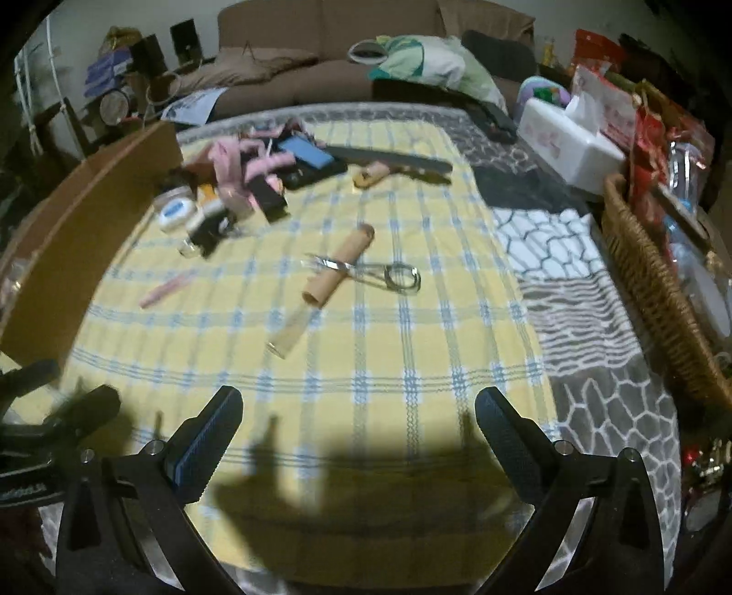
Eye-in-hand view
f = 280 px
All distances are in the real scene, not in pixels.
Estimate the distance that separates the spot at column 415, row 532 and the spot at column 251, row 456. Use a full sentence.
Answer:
As the crow flies, the spot at column 415, row 532 to the spot at column 251, row 456 is 10.0 cm.
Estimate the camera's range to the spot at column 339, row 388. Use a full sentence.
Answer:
Relative to the camera, the spot at column 339, row 388 sits at a depth of 15.9 cm.
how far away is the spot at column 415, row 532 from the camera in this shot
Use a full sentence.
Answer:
The camera sees the spot at column 415, row 532 at a depth of 10.9 cm.
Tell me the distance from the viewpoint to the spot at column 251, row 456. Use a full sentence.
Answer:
Measured from the camera, the spot at column 251, row 456 is 13.5 cm away.
